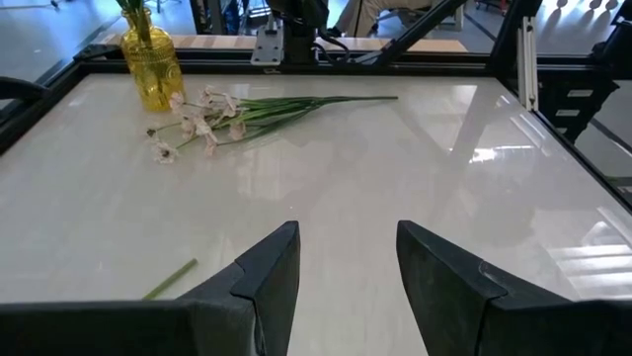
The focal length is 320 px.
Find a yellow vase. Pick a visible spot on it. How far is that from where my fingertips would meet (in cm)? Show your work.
Where the fingertips would meet: pixel (348, 236), depth ≈ 11.0 cm
Yellow vase: pixel (148, 48), depth ≈ 41.7 cm
Forward = object depth − fingertip depth = 41.7 − 11.0 = 30.7 cm
Right of the fingertips ≈ -23.4 cm
Down from the fingertips ≈ -19.2 cm
Straight-line distance = √(forward² + right² + down²) = √(30.7² + (-23.4)² + (-19.2)²) = 43.1 cm
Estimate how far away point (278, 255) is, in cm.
7.8
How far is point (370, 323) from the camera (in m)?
0.252
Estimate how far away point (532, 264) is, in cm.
29.9
